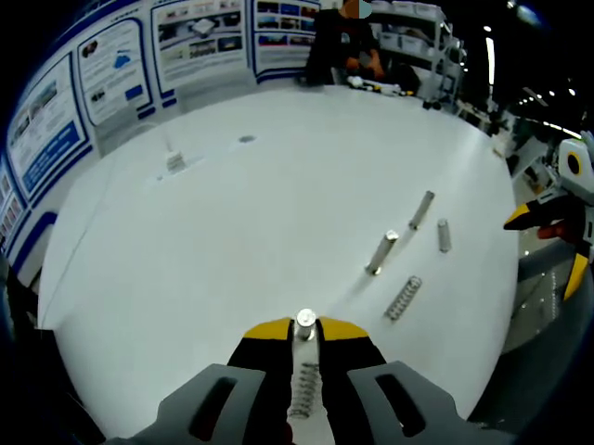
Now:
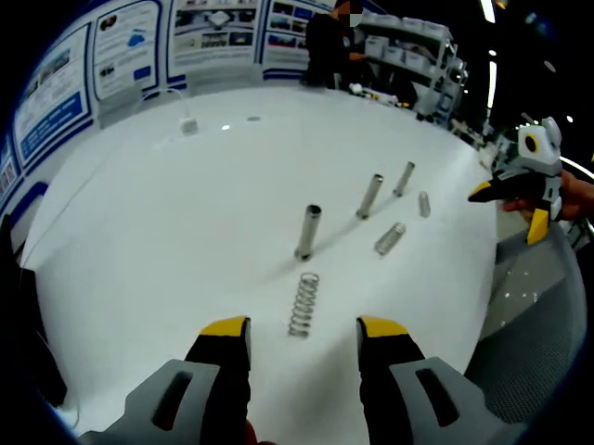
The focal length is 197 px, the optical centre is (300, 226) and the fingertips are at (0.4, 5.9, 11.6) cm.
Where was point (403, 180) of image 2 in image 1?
[420, 212]
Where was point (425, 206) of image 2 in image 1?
[445, 236]
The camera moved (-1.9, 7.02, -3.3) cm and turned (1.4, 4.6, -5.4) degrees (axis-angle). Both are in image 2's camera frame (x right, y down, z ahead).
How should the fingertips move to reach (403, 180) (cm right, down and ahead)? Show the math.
In image 1: (420, 212)
Lens distortion: too large to triangulate
Depth ≈ 26.1 cm
Right of the camera ≈ 15.4 cm
Down from the camera ≈ -7.0 cm
Offset = (right, down, depth) − fingertips = (15.4, -7.0, 26.1) − (0.4, 5.9, 11.6) = (15.0, -12.9, 14.5) cm
Would closing now pinch that exact spot? no
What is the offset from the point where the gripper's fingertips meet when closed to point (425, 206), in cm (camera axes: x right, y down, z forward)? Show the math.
In image 1: (445, 236)
Lens distortion: too large to triangulate
Depth ≈ 25.8 cm
Right of the camera ≈ 19.2 cm
Down from the camera ≈ -3.2 cm
Offset = (right, down, depth) − fingertips = (19.2, -3.2, 25.8) − (0.4, 5.9, 11.6) = (18.8, -9.1, 14.2) cm
Would closing now pinch that exact spot? no
